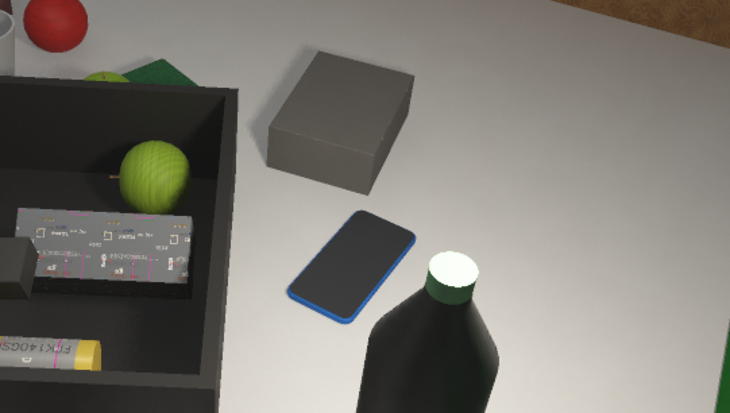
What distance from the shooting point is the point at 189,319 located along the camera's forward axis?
971 mm

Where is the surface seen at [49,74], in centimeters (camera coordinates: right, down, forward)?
(-39.8, -16.7, 124.9)

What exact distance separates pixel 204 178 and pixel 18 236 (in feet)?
0.894

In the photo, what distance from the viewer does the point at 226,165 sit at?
38.14 inches

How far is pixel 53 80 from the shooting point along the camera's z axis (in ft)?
3.416

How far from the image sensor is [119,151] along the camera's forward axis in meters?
1.097

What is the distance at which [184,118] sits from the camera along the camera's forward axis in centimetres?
107.1

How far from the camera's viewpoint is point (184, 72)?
50.57 inches

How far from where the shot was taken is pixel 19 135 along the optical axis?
1075mm

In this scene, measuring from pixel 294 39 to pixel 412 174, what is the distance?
0.307 m

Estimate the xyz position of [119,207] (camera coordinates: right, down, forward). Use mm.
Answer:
(-267, 1, 1078)

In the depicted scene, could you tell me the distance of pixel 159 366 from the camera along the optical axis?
92.3cm

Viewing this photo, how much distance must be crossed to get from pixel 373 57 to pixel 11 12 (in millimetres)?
494

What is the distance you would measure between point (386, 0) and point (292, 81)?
256 millimetres
